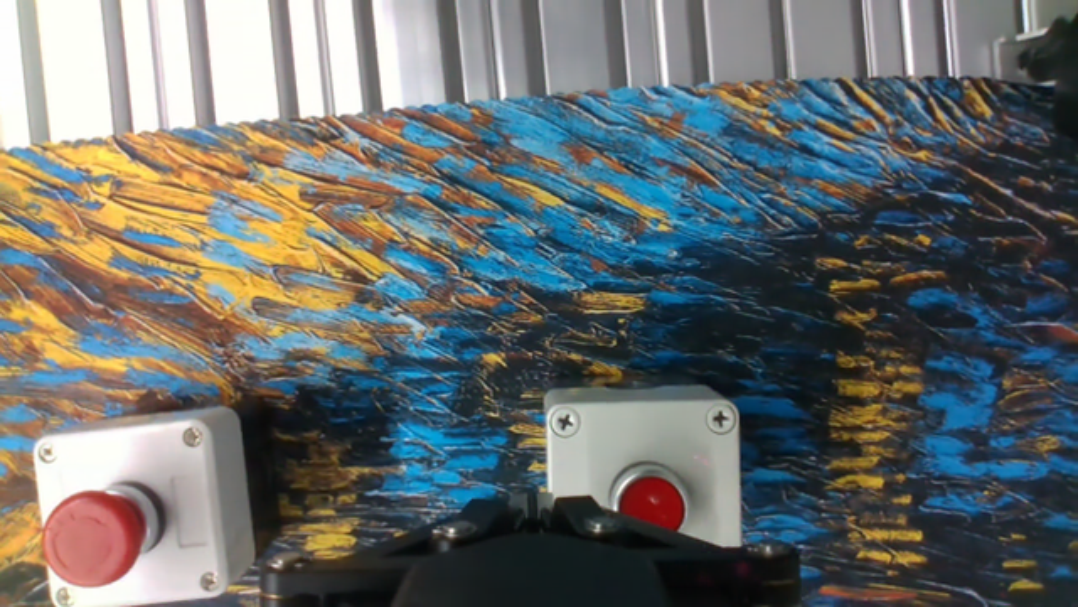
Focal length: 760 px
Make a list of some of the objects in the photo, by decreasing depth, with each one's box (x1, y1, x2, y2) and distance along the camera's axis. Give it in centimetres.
- white box with red button: [35, 408, 254, 607]; 29.7 cm
- white box with red button: [544, 386, 741, 546]; 29.1 cm

